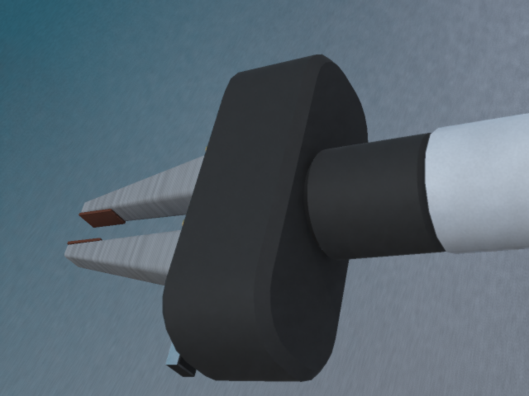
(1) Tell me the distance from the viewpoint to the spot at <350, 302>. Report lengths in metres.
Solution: 1.80 m.
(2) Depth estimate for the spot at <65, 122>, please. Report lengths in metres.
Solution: 2.26 m.
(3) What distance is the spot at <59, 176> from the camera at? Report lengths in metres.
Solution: 2.09 m.
